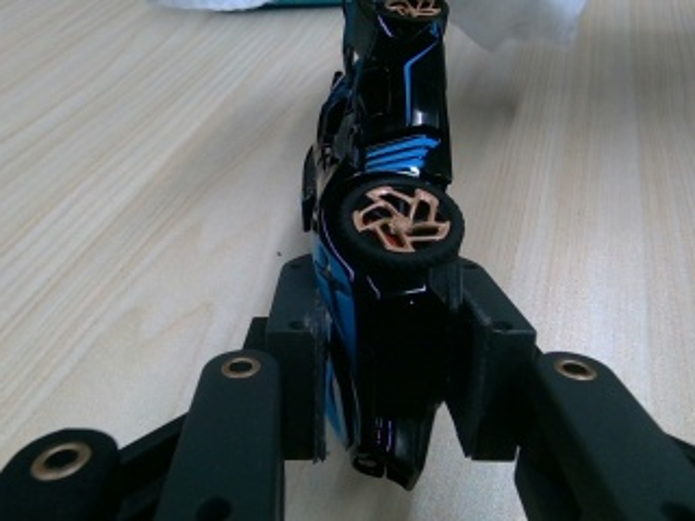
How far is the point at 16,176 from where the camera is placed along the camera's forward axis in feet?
0.630

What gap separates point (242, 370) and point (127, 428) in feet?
0.242

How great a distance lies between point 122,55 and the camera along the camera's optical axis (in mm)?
256

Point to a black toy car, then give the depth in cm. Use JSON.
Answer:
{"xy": [387, 140], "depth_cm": 8.2}

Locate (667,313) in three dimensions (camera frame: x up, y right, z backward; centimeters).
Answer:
(-1.6, 9.8, -14.6)

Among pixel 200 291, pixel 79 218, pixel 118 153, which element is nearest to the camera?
pixel 200 291

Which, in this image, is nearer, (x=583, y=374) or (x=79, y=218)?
(x=583, y=374)

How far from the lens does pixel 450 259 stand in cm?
6.7

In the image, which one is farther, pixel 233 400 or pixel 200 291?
pixel 200 291

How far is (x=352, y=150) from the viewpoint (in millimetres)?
81

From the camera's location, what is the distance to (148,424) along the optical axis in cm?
12.5

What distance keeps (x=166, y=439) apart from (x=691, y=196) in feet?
0.650

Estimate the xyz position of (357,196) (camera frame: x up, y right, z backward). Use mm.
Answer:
(10, 1, -71)

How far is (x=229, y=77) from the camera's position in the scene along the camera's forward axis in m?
0.239

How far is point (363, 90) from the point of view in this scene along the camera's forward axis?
3.62 inches

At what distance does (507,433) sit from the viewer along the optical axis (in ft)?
0.250

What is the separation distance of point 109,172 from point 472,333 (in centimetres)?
17.3

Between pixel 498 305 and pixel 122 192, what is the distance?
0.525ft
